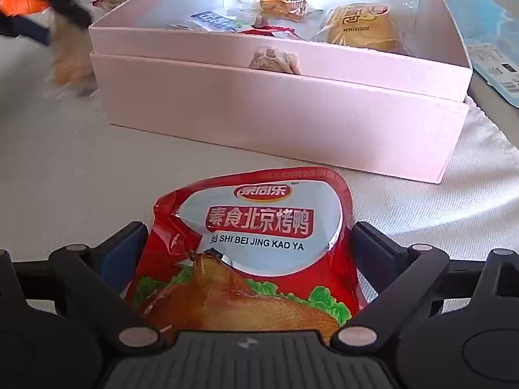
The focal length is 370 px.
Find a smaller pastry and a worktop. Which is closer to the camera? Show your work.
Smaller pastry: pixel (283, 7), depth ≈ 32.0 cm
Worktop: pixel (44, 173), depth ≈ 19.3 cm
Compare the depths: 19.3 < 32.0
Closer to the camera: worktop
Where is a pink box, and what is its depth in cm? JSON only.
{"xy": [283, 108], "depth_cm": 17.7}
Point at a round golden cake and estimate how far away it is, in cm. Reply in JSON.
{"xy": [358, 28], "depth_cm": 24.9}
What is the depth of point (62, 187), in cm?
18.4
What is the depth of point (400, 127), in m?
0.162
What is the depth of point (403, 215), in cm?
16.2
